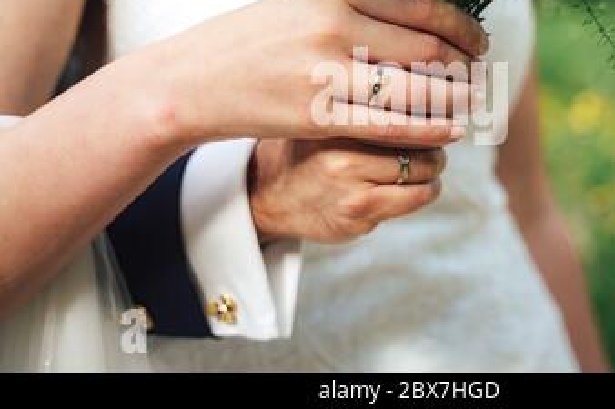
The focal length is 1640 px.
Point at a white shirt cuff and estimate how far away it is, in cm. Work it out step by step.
Location: (235, 246)
Edges: (202, 146), (268, 339)
Span in the image = sqrt((268 - 202)^2 + (339 - 146)^2) = 204 px
Actual span ≈ 9.6 cm
Depth = focal length * actual span / span in the image = 1640 * 9.6 / 204 = 77.2 cm
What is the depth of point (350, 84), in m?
0.672
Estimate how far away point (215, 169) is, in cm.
77.4
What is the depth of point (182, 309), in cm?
78.3
